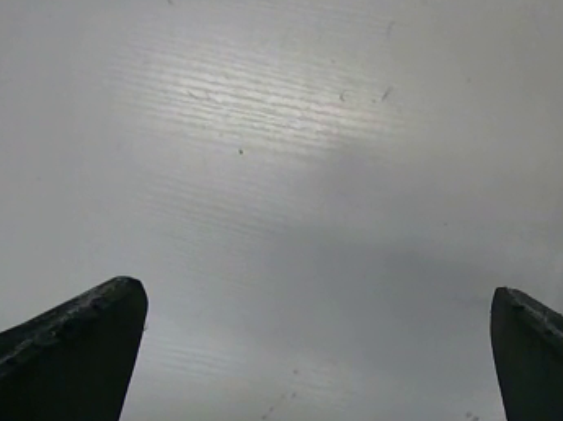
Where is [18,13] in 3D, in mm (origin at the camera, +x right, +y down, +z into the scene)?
(-157, -118, 403)

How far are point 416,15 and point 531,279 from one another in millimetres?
176

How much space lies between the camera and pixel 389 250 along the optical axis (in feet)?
1.29

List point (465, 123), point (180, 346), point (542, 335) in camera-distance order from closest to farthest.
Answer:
1. point (542, 335)
2. point (465, 123)
3. point (180, 346)

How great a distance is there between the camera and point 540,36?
0.37 meters

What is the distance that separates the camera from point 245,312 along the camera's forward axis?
1.335ft

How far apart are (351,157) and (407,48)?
0.07m

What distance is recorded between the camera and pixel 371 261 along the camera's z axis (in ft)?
1.30

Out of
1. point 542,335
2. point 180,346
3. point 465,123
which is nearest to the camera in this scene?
point 542,335

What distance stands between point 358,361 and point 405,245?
0.262 feet

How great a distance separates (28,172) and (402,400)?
0.28 metres

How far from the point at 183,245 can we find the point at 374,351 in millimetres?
137

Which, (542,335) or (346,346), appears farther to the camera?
(346,346)

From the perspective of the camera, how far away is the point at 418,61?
38.2cm

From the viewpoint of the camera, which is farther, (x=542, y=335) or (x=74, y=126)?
(x=74, y=126)

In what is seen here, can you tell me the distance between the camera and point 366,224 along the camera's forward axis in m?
0.39

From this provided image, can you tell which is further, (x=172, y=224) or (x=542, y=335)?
(x=172, y=224)

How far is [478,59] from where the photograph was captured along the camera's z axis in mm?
378

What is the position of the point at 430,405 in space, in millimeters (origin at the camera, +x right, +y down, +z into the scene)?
(95, 125, 401)

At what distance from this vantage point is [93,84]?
402 millimetres

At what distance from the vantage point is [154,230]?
40.7 cm

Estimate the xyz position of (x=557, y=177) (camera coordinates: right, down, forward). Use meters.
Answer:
(0.169, -0.021, 0.380)

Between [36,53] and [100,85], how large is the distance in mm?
43
